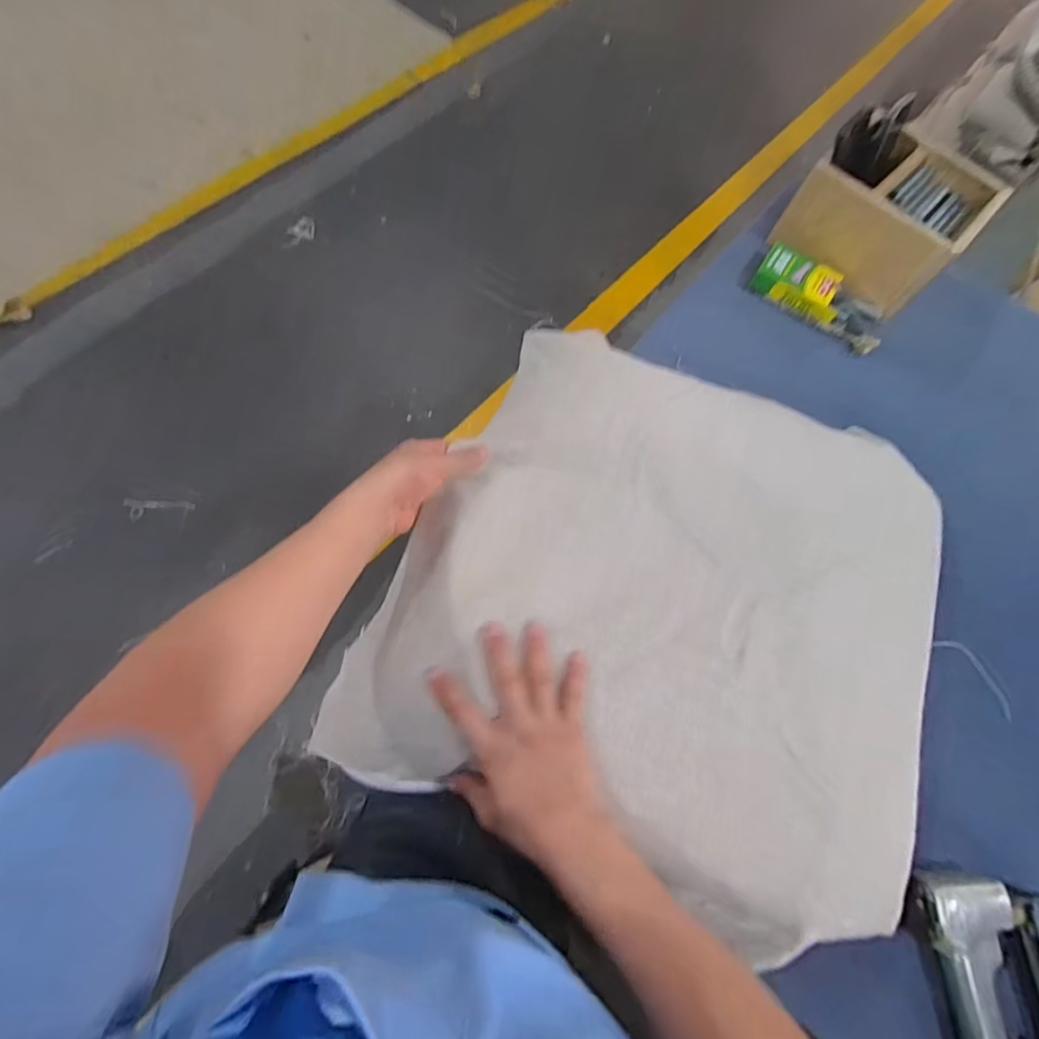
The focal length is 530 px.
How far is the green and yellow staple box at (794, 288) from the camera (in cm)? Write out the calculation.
Endpoints: (752, 274), (836, 315)
Real size ≈ 13.8 cm
Size in pixels = √((836 − 752)² + (315 − 274)²) = 93 px
Distance = focal length × real size ÷ size in pixels = 530 × 13.8 ÷ 93 = 78.6 cm
